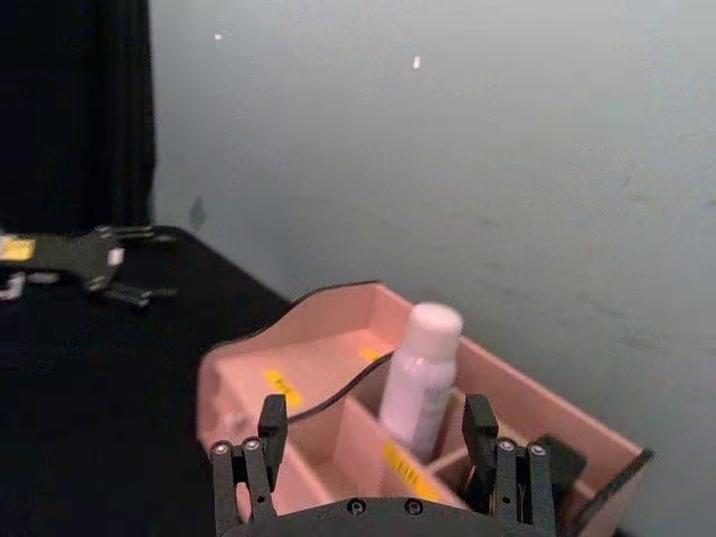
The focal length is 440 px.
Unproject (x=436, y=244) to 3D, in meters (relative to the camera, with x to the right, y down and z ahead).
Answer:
(0.091, -0.027, 0.494)

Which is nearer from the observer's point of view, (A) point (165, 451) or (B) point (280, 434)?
(B) point (280, 434)

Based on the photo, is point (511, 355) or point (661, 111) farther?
point (511, 355)

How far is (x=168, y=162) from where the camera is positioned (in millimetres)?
956

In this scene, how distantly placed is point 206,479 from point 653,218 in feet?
1.38

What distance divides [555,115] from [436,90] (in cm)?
13.2

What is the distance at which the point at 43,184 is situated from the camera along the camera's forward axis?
2.883 feet

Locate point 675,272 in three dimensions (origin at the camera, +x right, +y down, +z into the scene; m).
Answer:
(0.247, 0.003, 0.338)

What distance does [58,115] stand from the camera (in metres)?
0.86

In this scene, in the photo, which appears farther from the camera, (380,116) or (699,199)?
(380,116)

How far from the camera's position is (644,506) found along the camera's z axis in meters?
0.38

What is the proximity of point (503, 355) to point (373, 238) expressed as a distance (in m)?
0.21

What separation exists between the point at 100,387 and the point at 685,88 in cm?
57.2

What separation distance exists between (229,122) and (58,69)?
384 mm

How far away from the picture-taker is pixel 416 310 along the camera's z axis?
29.2 centimetres

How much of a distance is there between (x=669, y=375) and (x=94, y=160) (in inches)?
41.22

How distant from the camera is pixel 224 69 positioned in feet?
2.46

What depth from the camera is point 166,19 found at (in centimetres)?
86.9

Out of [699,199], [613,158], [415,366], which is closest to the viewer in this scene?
[415,366]

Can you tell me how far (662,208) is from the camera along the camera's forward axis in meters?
0.34

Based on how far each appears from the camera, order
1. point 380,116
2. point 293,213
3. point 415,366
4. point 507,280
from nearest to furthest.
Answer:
point 415,366
point 507,280
point 380,116
point 293,213

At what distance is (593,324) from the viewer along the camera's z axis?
0.39 m

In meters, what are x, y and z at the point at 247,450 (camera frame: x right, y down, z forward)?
(-0.033, 0.055, 0.133)
